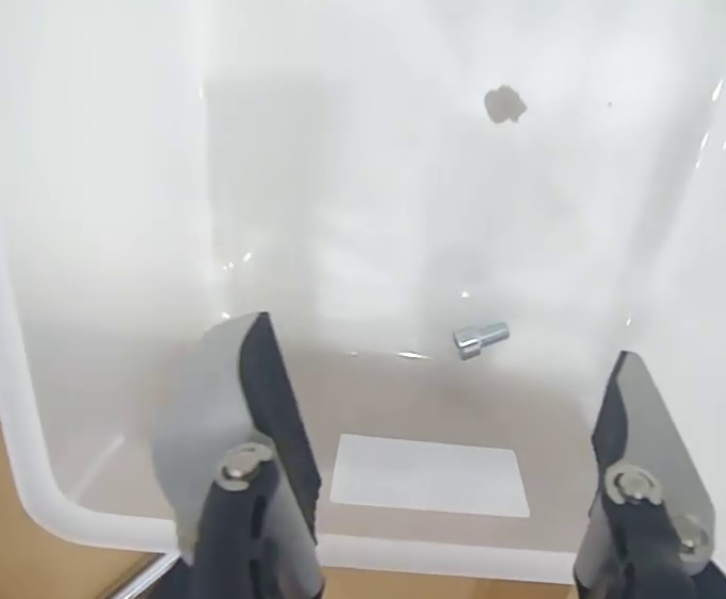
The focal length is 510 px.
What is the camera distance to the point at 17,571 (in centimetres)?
26.6

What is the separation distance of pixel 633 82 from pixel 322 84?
0.344 feet

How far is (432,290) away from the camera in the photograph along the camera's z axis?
202mm

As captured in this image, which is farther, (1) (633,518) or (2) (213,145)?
(2) (213,145)

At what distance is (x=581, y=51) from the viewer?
169mm

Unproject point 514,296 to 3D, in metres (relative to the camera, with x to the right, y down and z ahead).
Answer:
(0.060, -0.001, 0.201)

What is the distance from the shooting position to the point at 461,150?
18.2 centimetres

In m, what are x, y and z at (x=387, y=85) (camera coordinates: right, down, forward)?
(0.008, -0.070, 0.176)

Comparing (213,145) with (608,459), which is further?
(213,145)

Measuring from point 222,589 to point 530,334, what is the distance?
0.165 m

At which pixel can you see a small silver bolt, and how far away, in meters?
(482, 340), 0.204 meters

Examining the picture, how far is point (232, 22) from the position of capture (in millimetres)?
171

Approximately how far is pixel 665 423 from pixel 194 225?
0.542 feet

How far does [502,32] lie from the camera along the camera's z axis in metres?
0.168

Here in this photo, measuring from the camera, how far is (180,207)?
0.189m

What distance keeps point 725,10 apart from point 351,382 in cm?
18.6

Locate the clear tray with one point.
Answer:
(95, 143)

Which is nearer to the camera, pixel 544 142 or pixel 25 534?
pixel 544 142

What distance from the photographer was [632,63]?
16.9cm
